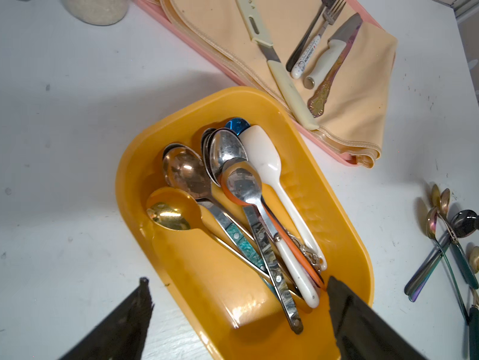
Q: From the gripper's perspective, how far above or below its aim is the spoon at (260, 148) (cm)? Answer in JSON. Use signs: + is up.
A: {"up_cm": 1.3}
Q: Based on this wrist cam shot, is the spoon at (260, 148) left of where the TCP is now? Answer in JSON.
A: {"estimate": false}
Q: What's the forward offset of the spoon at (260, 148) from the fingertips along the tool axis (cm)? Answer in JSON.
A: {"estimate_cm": 15.0}
